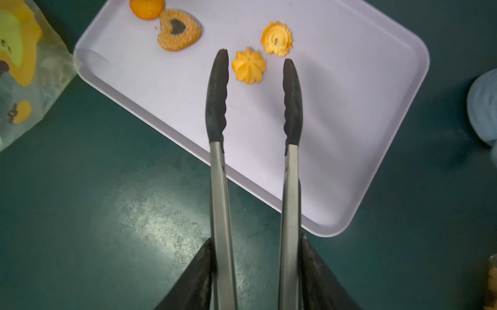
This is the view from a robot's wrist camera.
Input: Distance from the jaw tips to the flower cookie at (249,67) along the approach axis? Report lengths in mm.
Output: 179 mm
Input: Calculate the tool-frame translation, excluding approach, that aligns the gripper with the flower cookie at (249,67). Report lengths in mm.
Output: left: 9 mm and up: 78 mm
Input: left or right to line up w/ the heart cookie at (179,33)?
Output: left
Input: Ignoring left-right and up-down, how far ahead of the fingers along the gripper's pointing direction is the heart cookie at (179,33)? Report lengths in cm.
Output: 20.5 cm
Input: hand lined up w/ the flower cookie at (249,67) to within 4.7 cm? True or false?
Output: false
